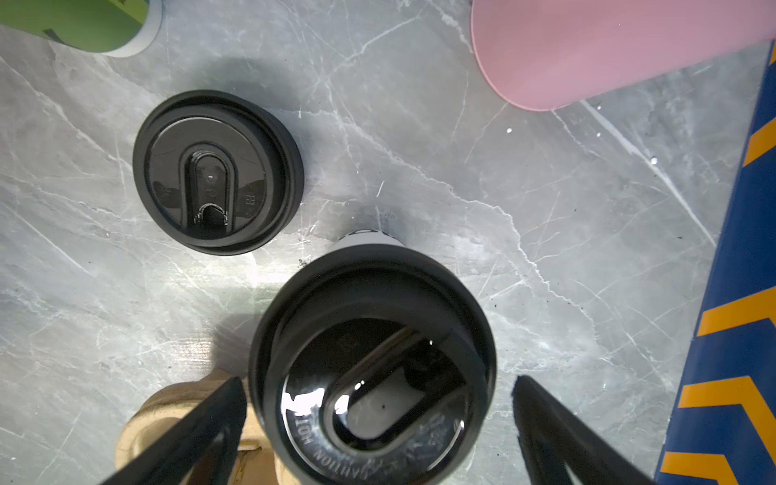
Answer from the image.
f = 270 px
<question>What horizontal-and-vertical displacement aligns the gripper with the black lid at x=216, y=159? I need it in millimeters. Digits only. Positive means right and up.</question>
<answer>[-91, 57]</answer>
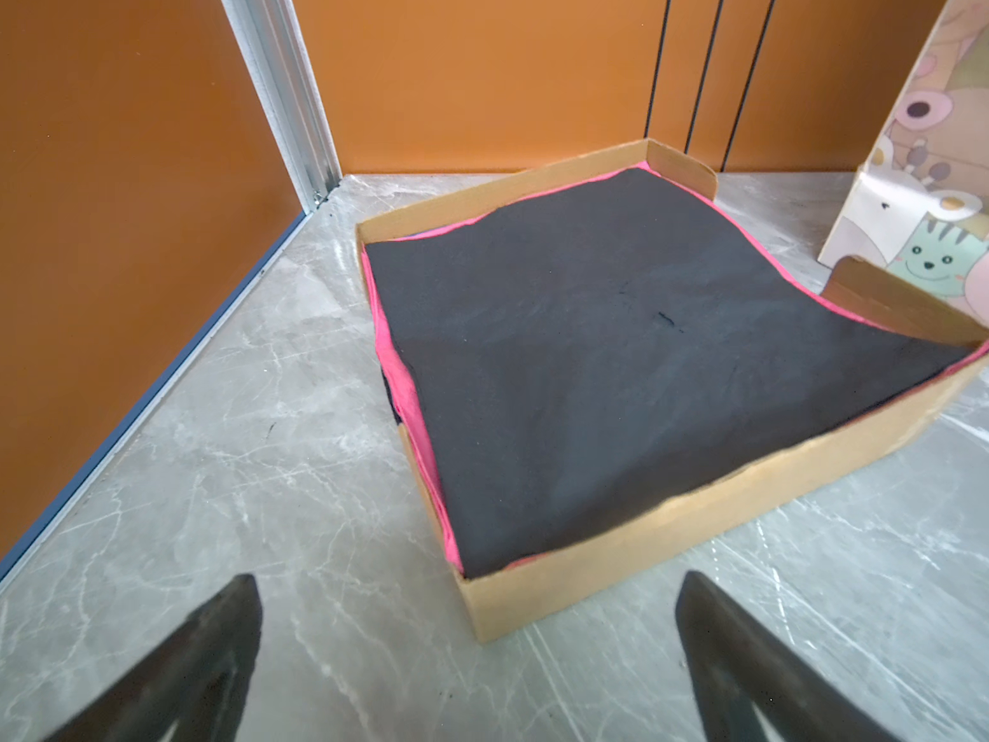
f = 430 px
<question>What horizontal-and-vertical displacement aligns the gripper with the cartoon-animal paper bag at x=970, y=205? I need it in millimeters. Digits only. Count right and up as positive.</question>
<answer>[244, 54]</answer>
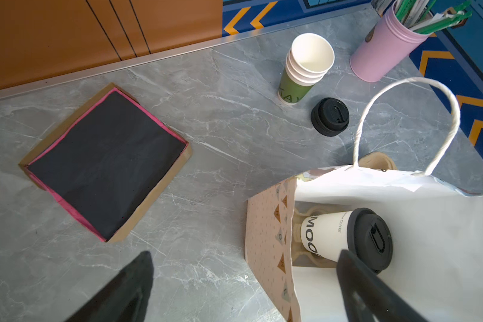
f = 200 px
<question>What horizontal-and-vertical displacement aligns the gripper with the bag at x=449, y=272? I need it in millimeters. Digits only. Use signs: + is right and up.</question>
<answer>[230, -133]</answer>
